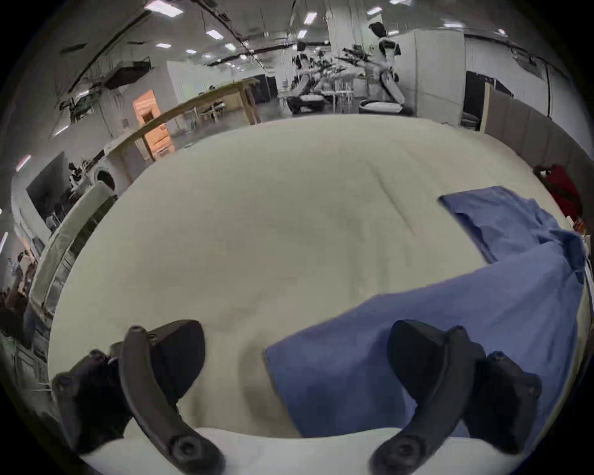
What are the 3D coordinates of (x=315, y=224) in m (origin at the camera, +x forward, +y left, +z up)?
(0.175, -0.018, 0.013)

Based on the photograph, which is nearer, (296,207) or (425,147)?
(296,207)

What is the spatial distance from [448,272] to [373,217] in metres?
0.093

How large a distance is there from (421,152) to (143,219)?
0.582 m

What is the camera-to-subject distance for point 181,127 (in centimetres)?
443.4

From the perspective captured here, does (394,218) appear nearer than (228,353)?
No

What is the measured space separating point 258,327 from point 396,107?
8.181 feet

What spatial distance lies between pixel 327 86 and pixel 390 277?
190.26 inches

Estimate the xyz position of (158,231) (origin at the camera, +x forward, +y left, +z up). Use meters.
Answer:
(0.221, 0.219, 0.011)

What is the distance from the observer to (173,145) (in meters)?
4.027

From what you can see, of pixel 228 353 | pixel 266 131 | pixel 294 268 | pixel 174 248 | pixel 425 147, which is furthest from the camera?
pixel 266 131

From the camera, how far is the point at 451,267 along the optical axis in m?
0.118

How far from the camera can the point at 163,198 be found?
298mm

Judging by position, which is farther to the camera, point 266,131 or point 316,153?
point 266,131

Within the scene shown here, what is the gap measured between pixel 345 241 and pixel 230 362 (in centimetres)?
13.9

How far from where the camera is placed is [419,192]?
18.8 cm

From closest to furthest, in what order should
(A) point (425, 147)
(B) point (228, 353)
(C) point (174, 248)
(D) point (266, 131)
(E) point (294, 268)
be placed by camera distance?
(B) point (228, 353)
(E) point (294, 268)
(C) point (174, 248)
(A) point (425, 147)
(D) point (266, 131)

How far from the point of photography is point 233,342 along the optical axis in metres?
0.111

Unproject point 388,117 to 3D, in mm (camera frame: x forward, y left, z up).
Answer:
(521, -357, 475)

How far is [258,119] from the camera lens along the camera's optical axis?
1.689 m

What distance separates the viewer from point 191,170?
14.70 inches

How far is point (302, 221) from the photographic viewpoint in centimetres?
18.1

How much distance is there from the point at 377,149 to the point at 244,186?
10.07 inches
